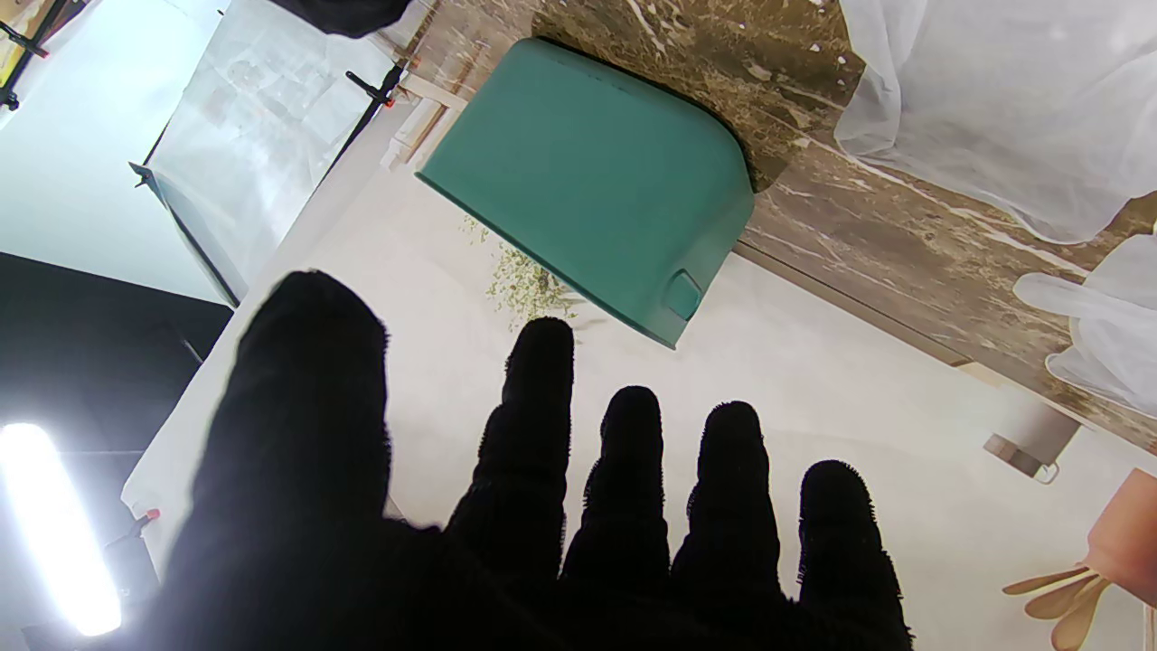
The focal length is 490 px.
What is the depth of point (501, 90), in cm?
38.4
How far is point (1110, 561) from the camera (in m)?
0.435
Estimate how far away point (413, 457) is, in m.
0.830
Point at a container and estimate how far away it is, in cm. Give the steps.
Location: (587, 182)
Opposite edges: (541, 265), (666, 90)
Span in pixels = √((666 − 541)² + (265 − 90)²) = 215 px
True span ≈ 14.4 cm
Distance = focal length × true span ÷ span in pixels = 490 × 14.4 ÷ 215 = 32.8 cm
